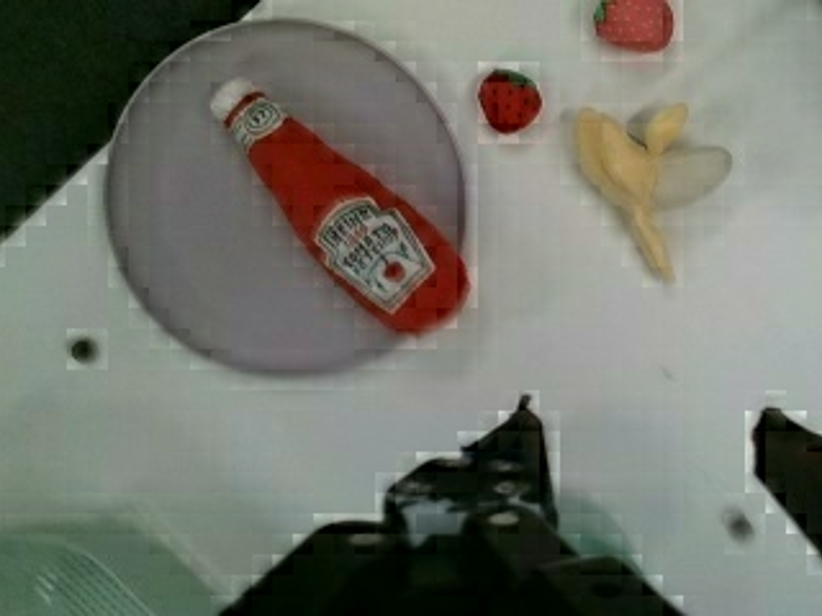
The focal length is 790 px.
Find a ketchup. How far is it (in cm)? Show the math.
Location: (340, 224)
Endpoints: (220, 89), (447, 316)
Span in the image = √((447 - 220)² + (316 - 89)²) = 321 px
True span ≈ 20.4 cm
Depth = focal length × true span / span in the image = 790 × 20.4 / 321 = 50.2 cm
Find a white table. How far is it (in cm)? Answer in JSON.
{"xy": [715, 319], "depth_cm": 55.8}
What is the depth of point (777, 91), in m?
0.558
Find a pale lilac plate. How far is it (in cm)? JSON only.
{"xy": [201, 281], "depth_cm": 52.3}
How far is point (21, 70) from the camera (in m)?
1.149
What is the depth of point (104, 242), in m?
0.526
